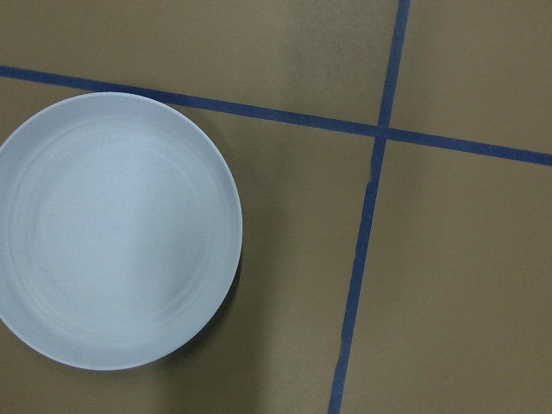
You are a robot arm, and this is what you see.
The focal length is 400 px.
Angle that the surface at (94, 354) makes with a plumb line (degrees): 49
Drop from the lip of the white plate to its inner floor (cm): 2
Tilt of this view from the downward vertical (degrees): 3
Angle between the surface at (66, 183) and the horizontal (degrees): 8
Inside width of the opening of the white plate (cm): 22
